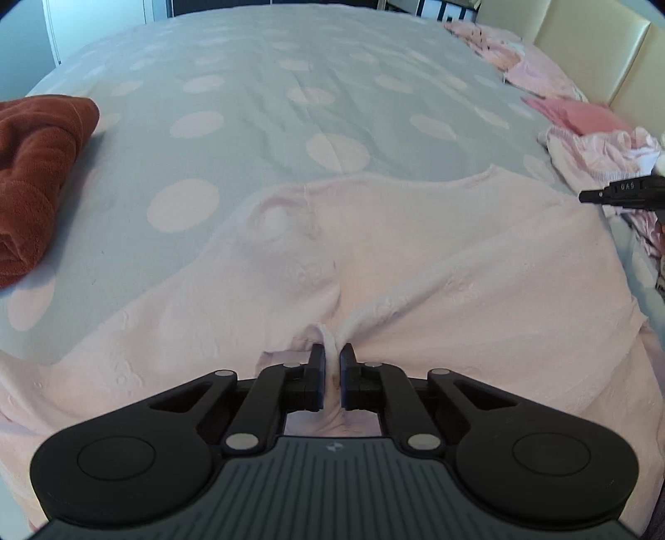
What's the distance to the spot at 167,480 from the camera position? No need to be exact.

4 cm

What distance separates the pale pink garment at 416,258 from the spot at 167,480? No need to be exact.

25 cm

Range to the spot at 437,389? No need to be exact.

9 cm

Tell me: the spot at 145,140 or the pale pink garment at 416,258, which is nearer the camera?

the pale pink garment at 416,258

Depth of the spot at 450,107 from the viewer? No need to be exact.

45 cm

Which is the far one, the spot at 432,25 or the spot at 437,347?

the spot at 432,25

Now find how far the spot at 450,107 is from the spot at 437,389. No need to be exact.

52 cm

